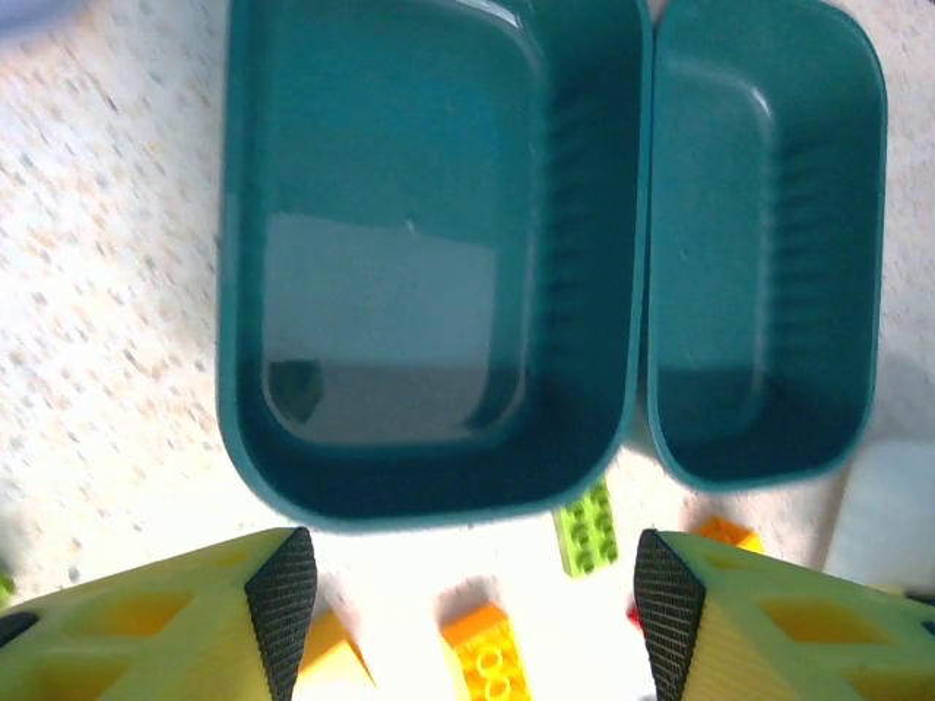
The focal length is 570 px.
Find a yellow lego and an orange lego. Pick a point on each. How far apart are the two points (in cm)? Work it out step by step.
Yellow lego: at (482, 641), depth ≈ 26.9 cm
Orange lego: at (725, 529), depth ≈ 34.3 cm
Offset in the image plane ≈ 15.2 cm
Depth offset = 34.3 − 26.9 = 7.4 cm
Total distance = √(offset in the image plane² + depth offset²) = √(15.2² + 7.4²) = 16.9 cm
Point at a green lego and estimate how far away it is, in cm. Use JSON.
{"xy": [586, 522], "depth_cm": 30.5}
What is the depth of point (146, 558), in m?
0.226
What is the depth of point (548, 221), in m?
0.281
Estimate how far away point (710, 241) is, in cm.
34.0
